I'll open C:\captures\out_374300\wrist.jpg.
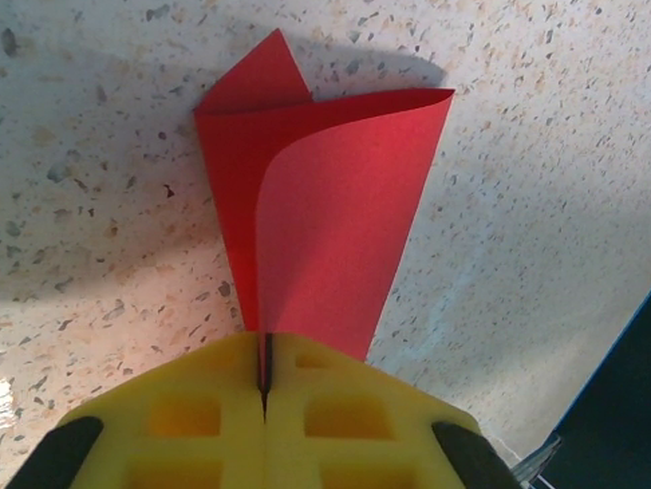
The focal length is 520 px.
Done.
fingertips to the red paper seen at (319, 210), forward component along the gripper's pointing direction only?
About 4.2 centimetres, forward only.
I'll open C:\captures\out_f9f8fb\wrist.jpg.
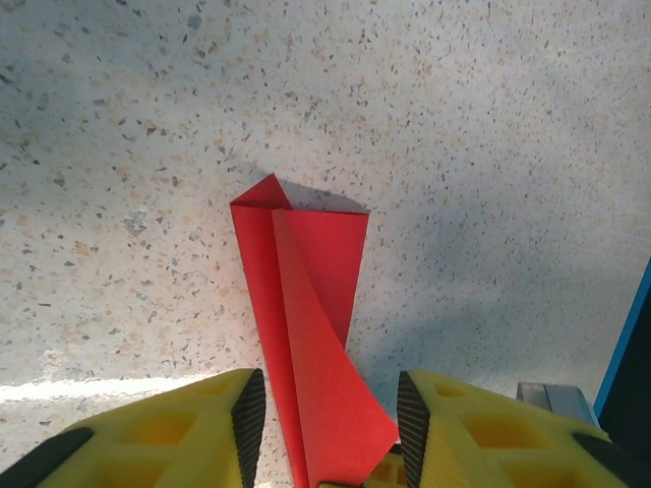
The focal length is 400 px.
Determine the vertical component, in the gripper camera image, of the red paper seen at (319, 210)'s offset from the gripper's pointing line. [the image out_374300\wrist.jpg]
That's 0.6 centimetres up, gripper frame.
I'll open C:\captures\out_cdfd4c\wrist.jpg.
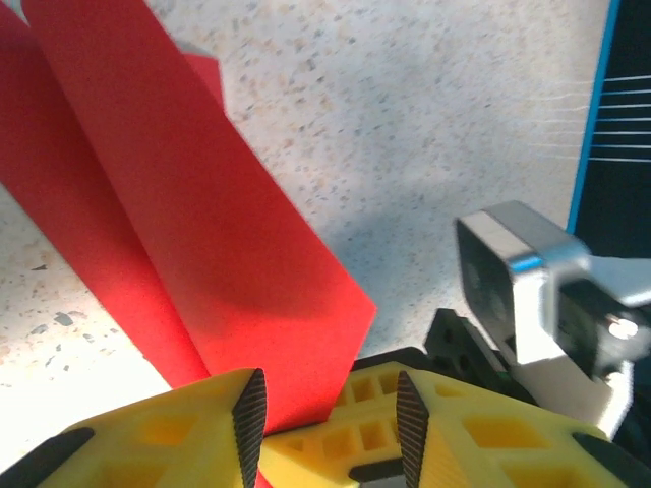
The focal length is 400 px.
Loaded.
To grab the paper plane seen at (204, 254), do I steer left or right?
Left for the paper plane seen at (204, 254).
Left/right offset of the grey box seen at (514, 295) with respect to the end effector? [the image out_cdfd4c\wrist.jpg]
Best guess: 5.2 centimetres to the right.
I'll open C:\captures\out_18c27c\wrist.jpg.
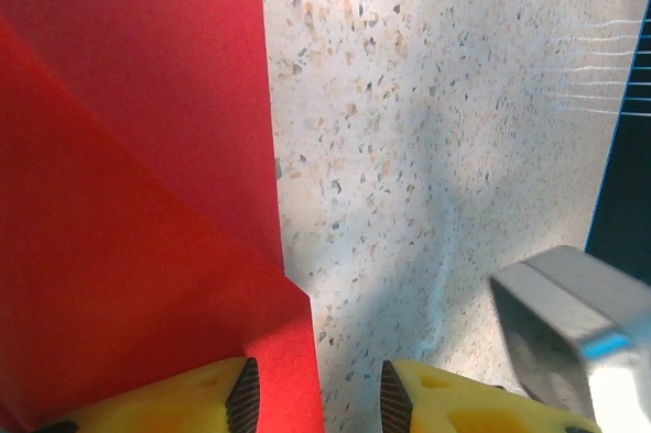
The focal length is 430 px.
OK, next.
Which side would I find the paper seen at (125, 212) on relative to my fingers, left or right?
Easy: left.
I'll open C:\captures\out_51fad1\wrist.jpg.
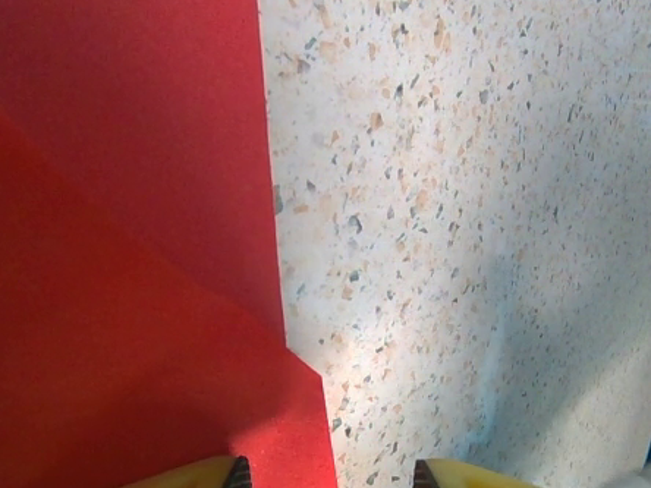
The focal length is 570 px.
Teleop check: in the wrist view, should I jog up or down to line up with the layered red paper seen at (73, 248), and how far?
Moving 4.6 centimetres up aligns it.
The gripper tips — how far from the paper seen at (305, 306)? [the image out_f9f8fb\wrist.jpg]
It measures 7.2 centimetres.
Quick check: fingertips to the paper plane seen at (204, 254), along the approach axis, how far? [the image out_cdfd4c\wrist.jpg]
2.8 centimetres.
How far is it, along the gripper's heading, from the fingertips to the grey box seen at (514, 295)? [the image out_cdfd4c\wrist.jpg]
2.7 centimetres.
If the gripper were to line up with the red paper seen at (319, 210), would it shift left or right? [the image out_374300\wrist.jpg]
Looks like right.
